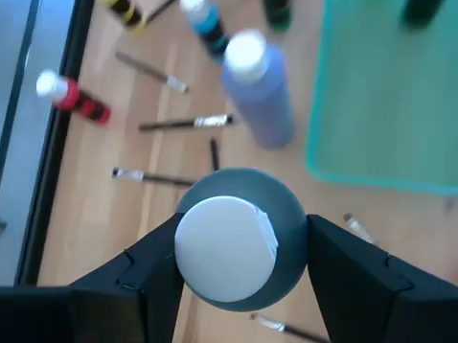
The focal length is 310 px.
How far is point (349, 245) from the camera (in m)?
0.079
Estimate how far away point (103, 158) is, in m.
0.428
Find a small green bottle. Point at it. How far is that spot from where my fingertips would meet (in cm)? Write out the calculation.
Where the fingertips would meet: at (244, 228), depth ~ 11.0 cm
Small green bottle: at (275, 13), depth ~ 35.4 cm
Forward = object depth - fingertip depth = 35.4 - 11.0 = 24.4 cm
Right of the fingertips ~ 5.9 cm
Down from the fingertips ~ -20.3 cm
Distance = sqrt(forward**2 + right**2 + down**2) = sqrt(24.4**2 + 5.9**2 + (-20.3)**2) = 32.3 cm
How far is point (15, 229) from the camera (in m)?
1.537
